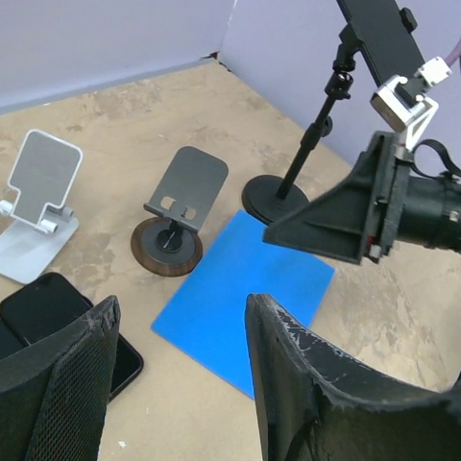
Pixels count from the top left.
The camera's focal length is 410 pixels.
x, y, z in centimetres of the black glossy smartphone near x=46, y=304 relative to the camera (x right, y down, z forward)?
(-17.4, 7.4, 43.0)
